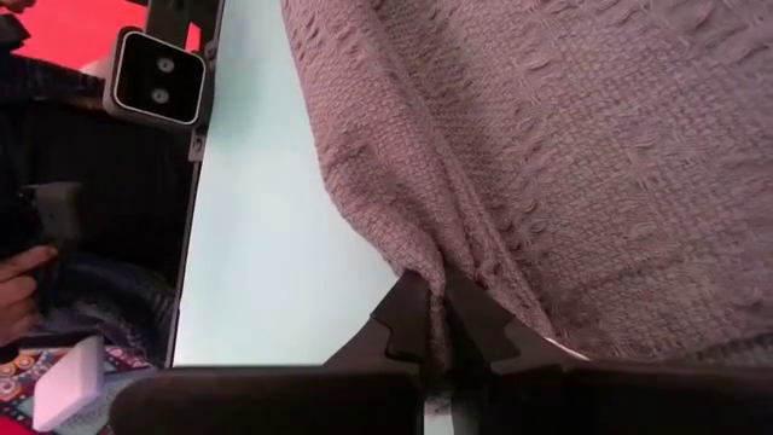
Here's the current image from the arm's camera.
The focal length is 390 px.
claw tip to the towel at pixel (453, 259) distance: 1.1 cm
